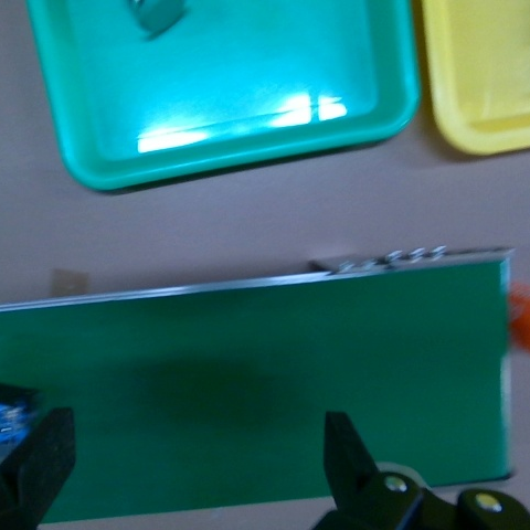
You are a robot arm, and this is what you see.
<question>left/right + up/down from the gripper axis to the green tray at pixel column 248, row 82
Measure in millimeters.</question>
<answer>right by 25 millimeters, up by 177 millimeters</answer>
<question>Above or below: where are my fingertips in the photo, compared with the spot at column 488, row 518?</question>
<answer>above</answer>
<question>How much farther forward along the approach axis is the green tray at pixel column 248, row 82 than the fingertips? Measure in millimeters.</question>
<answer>172 millimeters</answer>
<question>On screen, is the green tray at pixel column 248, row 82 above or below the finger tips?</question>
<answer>above</answer>
